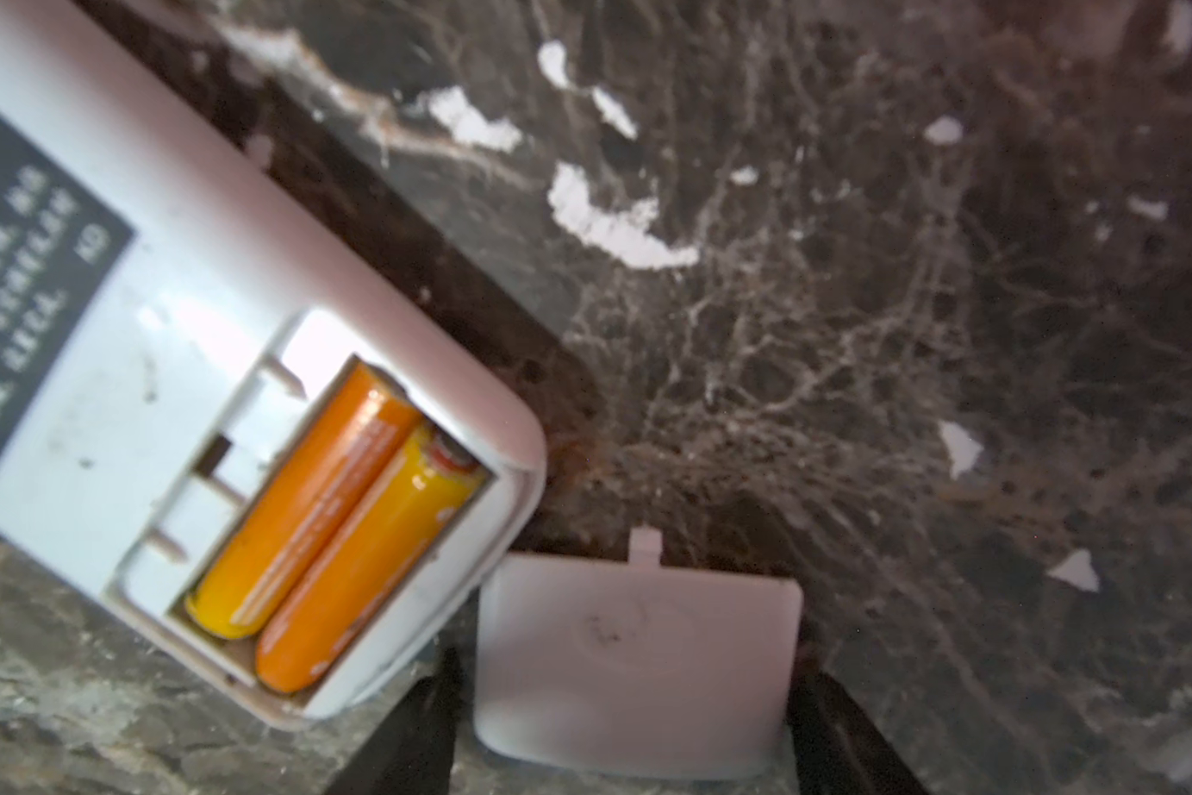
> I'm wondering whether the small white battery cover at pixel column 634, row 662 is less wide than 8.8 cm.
Yes.
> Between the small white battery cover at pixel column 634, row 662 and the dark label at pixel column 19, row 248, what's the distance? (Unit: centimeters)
Roughly 8.9 cm in a straight line.
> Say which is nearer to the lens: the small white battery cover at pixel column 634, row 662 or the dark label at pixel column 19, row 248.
The nearer one is the dark label.
